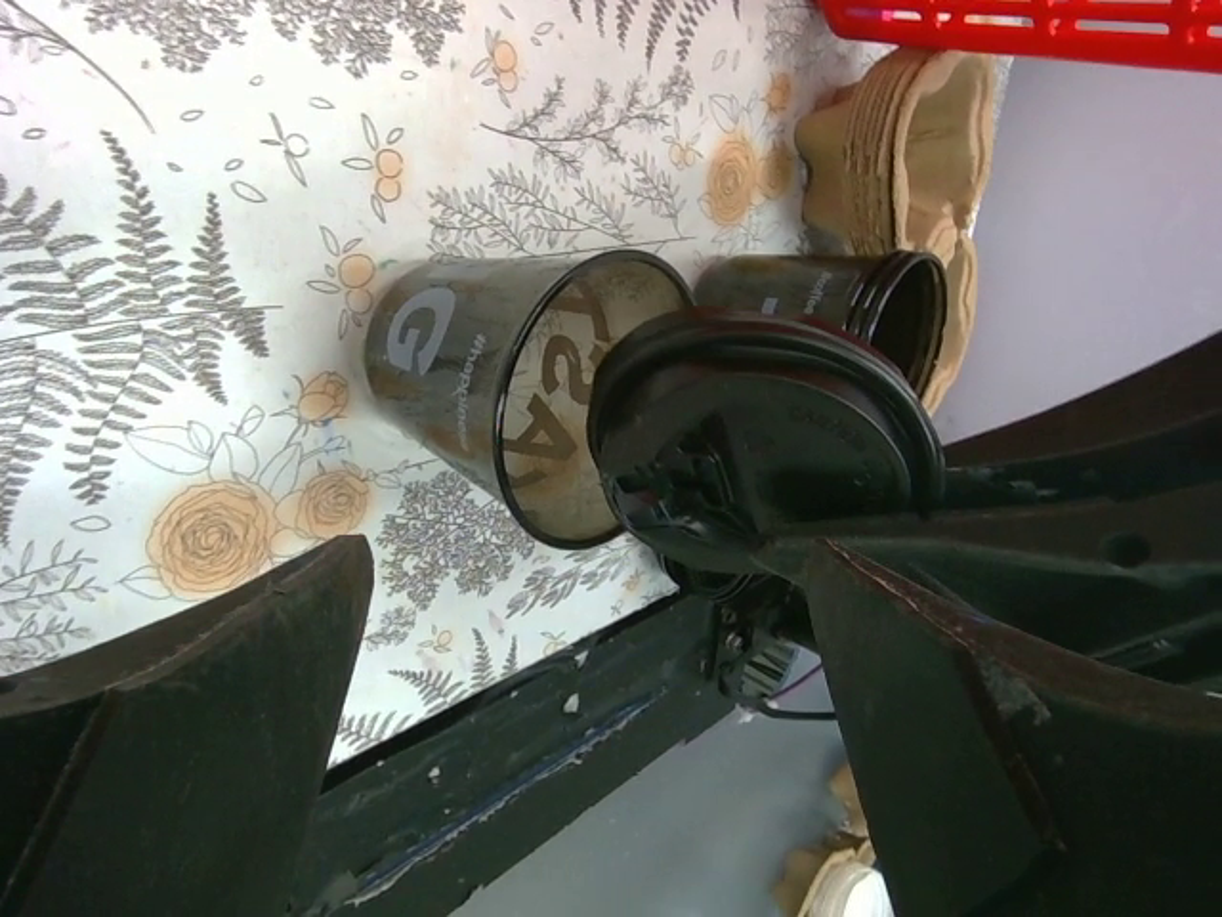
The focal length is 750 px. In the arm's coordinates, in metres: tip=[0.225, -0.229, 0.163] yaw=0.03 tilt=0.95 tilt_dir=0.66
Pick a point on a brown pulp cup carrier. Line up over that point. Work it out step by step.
Brown pulp cup carrier: pixel (898, 153)
Where the gripper would land: (255, 409)
Offset right in the image ≈ 0.284 m
Offset up in the image ≈ 0.080 m
Image right, in the arm's axes = (cos(yaw), sin(yaw)) = (cos(0.03), sin(0.03)) = (1.000, 0.030)
Image up, in the arm's axes = (-sin(yaw), cos(yaw)) = (-0.030, 1.000)
Move = offset right × image right + offset up × image up = 0.284 × (1.000, 0.030) + 0.080 × (-0.030, 1.000) = (0.282, 0.089) m
Goal = tip + move = (0.225, -0.229) + (0.282, 0.089) = (0.507, -0.140) m
Distance to move = √(0.282² + 0.089²) = 0.296 m
Lined up to begin with (within 0.02 m)? 0.296 ≥ 0.02, so no
